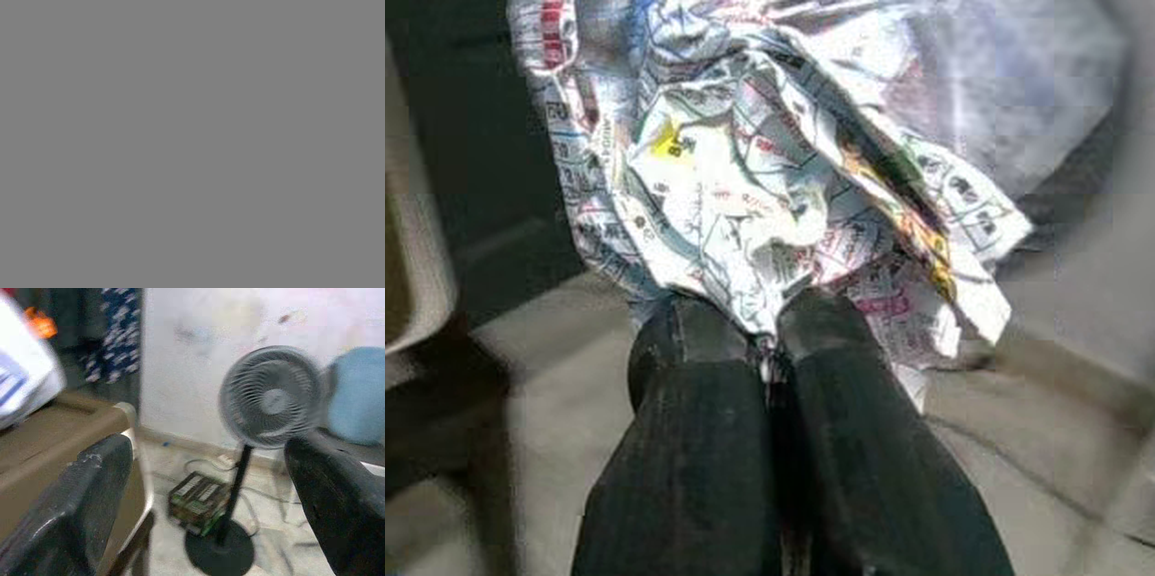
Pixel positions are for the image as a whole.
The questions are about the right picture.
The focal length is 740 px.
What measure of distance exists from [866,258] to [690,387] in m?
0.04

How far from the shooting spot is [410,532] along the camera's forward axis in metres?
0.92

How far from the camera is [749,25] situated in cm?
10.2

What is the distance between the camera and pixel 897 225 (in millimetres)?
98

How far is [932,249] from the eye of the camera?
0.10 meters

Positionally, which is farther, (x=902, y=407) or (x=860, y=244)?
(x=860, y=244)

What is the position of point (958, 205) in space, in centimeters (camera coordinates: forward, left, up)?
(9.7, -2.4, 1.0)

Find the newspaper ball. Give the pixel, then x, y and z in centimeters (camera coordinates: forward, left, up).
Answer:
[756,119], at (10.0, 0.2, 2.3)

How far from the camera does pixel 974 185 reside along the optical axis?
0.10m

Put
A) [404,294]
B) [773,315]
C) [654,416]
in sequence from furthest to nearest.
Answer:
1. [404,294]
2. [773,315]
3. [654,416]

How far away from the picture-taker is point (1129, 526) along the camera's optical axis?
42.53 inches

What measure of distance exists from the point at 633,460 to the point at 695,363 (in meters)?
0.01

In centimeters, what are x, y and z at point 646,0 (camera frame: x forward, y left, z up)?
(10.2, 1.7, 4.0)

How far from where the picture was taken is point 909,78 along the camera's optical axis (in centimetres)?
10.9

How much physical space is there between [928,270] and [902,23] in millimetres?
39

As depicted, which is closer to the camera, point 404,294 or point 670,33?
point 670,33

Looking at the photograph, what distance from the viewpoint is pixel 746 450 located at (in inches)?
2.53

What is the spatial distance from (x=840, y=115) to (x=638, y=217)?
0.03 meters
